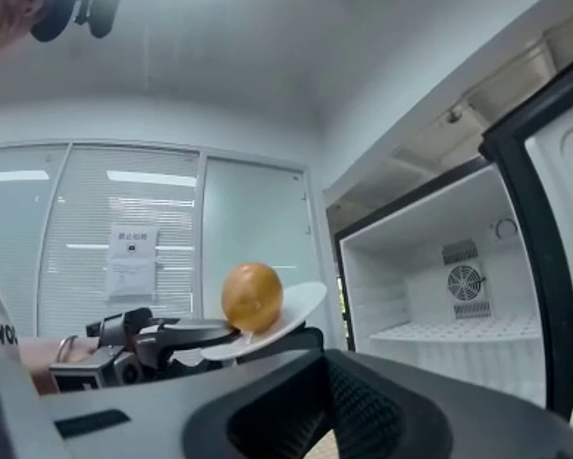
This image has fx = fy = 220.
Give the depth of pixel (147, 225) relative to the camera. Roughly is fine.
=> ~1.5 m
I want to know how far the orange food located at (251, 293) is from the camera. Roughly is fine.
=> ~0.2 m
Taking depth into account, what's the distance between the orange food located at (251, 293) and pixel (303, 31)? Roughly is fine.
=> ~2.5 m
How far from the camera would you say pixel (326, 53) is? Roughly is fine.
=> ~2.0 m
